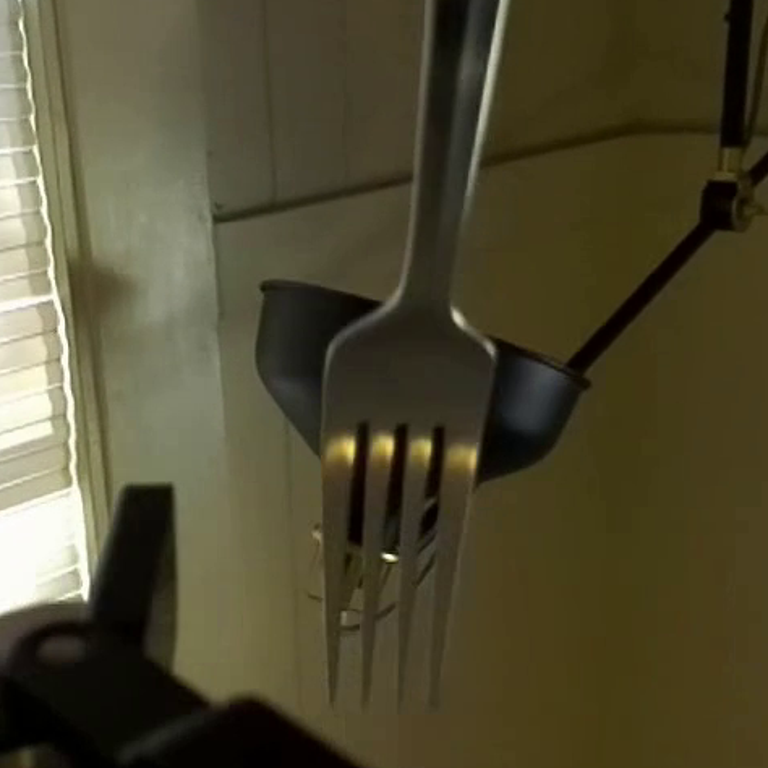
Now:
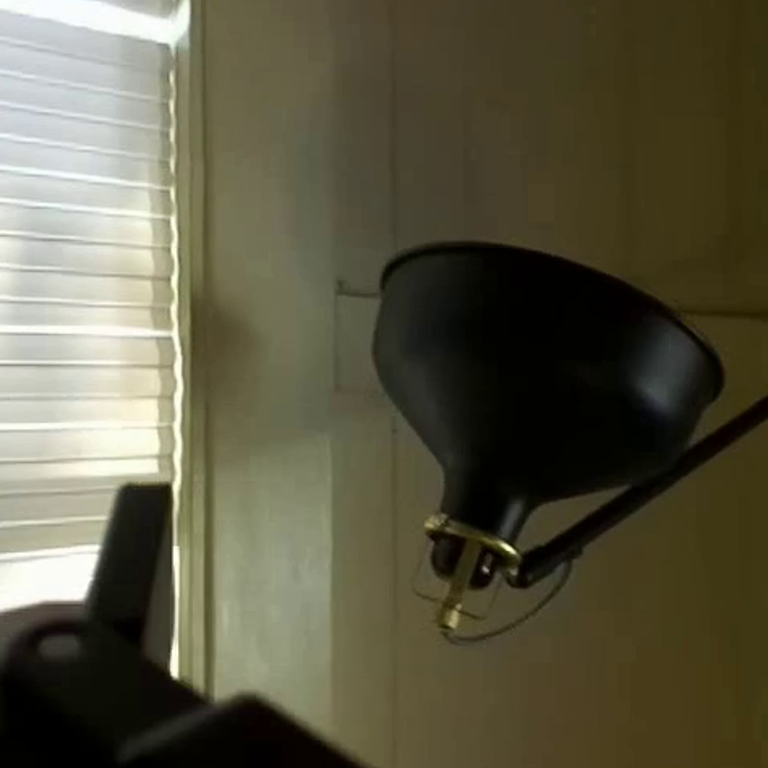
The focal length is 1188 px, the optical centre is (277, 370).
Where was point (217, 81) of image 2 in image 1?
[70, 22]
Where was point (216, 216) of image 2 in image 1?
[84, 174]
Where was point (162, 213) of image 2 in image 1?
[28, 175]
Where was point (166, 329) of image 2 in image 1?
[45, 294]
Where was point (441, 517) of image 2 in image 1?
[326, 524]
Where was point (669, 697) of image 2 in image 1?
[545, 499]
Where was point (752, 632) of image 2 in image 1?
[621, 427]
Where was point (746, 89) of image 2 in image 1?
out of view
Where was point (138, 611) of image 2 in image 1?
on the gripper
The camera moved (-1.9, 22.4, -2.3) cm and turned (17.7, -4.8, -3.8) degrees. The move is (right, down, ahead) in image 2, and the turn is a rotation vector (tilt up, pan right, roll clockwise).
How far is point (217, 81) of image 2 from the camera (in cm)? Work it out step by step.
Match in image 1: (70, 22)
Lens distortion: small
Without the rotation = (70, 22) rotated by (-17.7, 4.8, 3.8) degrees = (189, 391)
Disparity in y = 391 - 81 = 310 px
Pixels from centre = 391 - 370 = 21 px
Depth = (focal length × move down - pixels from centre × move ahead) / disparity = (1188 × 22.4 - 21 × (-2.3)) / 310 = (26611.2 - (-48.3)) / 310 = 26659.5 / 310 = 86.0 cm
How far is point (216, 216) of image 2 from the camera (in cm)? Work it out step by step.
Match in image 1: (84, 174)
Lens distortion: small
Without the rotation = (84, 174) rotated by (-17.7, 4.8, 3.8) degrees = (187, 535)
Disparity in y = 535 - 216 = 319 px
Pixels from centre = 535 - 370 = 165 px
Depth = (focal length × move down - pixels from centre × move ahead) / disparity = (1188 × 22.4 - 165 × (-2.3)) / 319 = (26611.2 - (-379.5)) / 319 = 26990.7 / 319 = 84.6 cm
